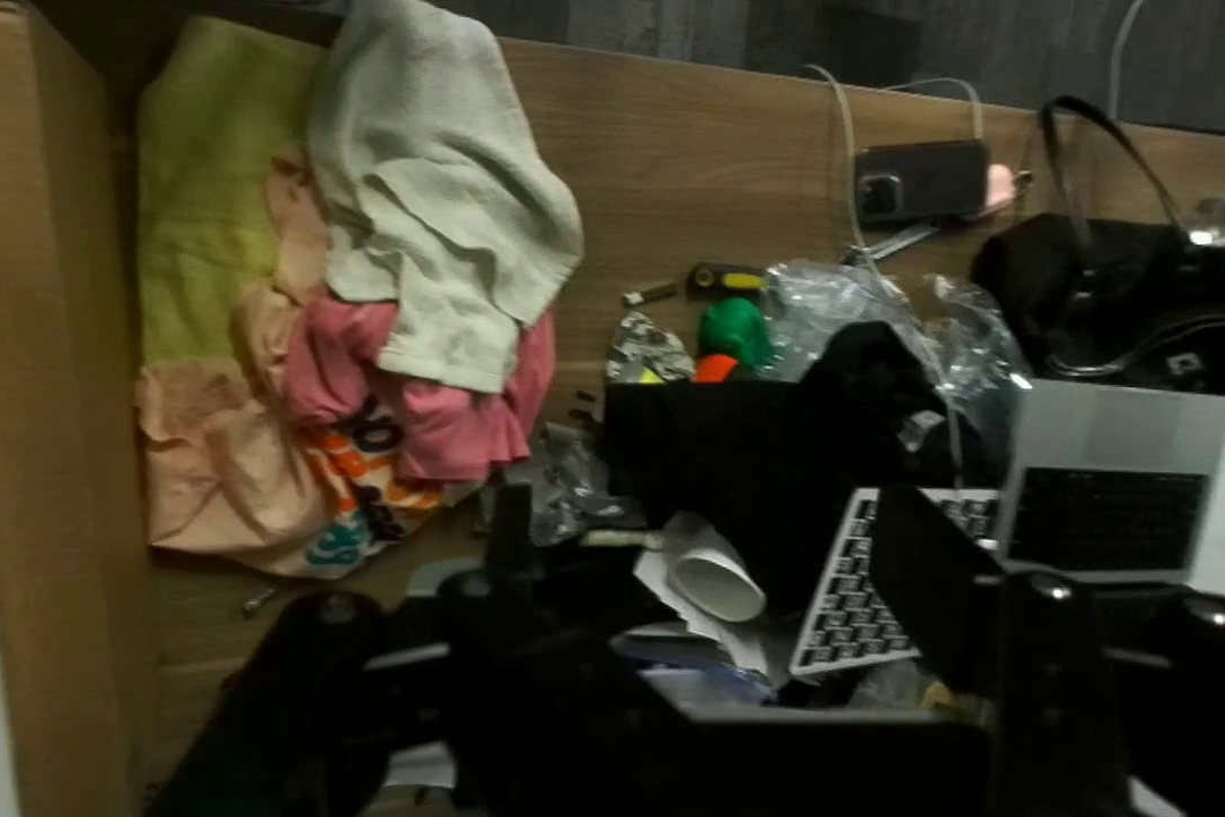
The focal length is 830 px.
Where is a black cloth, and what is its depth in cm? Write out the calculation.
Location: (750, 452)
Edge pixels: (647, 513), (946, 439)
Size in pixels = √((946 - 647)² + (513 - 439)²) = 308 px
Actual size ≈ 29.3 cm
Distance = focal length · actual size / size in pixels = 830 · 29.3 / 308 = 79.0 cm
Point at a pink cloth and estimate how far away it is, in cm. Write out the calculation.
Location: (467, 429)
Edge pixels: (285, 379), (543, 399)
Size in pixels = √((543 - 285)² + (399 - 379)²) = 259 px
Actual size ≈ 22.9 cm
Distance = focal length · actual size / size in pixels = 830 · 22.9 / 259 = 73.4 cm
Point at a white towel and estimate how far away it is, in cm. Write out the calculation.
Location: (453, 208)
Edge pixels: (331, 209), (558, 178)
Size in pixels = √((558 - 331)² + (209 - 178)²) = 229 px
Actual size ≈ 20.2 cm
Distance = focal length · actual size / size in pixels = 830 · 20.2 / 229 = 73.2 cm
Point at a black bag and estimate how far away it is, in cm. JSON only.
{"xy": [1138, 308], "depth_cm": 93.9}
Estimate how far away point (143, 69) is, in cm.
63.6
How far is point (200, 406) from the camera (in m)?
0.662
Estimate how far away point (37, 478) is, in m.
0.414
